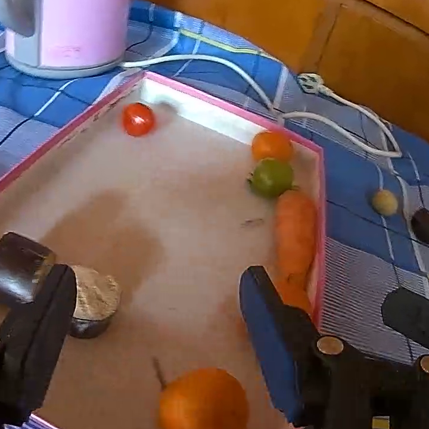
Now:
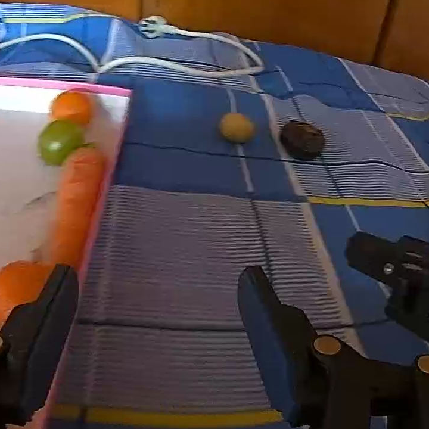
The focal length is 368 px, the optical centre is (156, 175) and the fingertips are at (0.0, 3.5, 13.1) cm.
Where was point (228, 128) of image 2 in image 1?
[381, 202]
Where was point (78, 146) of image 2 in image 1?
[289, 188]
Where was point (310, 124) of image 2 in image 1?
out of view
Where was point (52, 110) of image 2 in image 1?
[254, 143]
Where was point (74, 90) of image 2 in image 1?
[276, 132]
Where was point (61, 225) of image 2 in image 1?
[294, 256]
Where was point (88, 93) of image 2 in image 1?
[287, 138]
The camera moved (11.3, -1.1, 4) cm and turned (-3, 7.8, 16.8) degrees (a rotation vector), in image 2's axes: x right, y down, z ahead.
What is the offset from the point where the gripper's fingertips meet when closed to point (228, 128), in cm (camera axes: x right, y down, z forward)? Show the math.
Match in image 1: (381, 202)
Lens distortion: too large to triangulate
Depth ≈ 29.8 cm
Right of the camera ≈ 6.0 cm
Down from the camera ≈ -3.9 cm
Offset = (right, down, depth) - fingertips = (6.0, -3.9, 29.8) - (0.0, 3.5, 13.1) = (6.0, -7.4, 16.7) cm
Is that point where the fingertips would close? no
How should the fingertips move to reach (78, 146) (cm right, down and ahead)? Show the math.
Match in image 1: (289, 188)
Lens distortion: small
With the camera's turn undone = (289, 188) rotated by (3, -7.8, -16.8) degrees = (231, 138)
Shift in x = 231 - 78 = 153 px
Pixels from centre = 231 - 156 = 75 px
Depth = (focal length × move right - pixels from centre × move ahead) / shift = (368 × 11.3 - 75 × 4) / 153 = (4158.4 - 300) / 153 = 3858.4 / 153 = 25.2 cm
Right of the camera = (x - centre x) × depth / focal length = (78 - 156) × 25.2 / 368 = -5.3 cm
Down from the camera = (y - centre y) × depth / focal length = (146 - 175) × 25.2 / 368 = -2.0 cm
Offset = (right, down, depth) - fingertips = (-5.3, -2.0, 25.2) - (0.0, 3.5, 13.1) = (-5.3, -5.5, 12.1) cm
Is that point where the fingertips would close? no
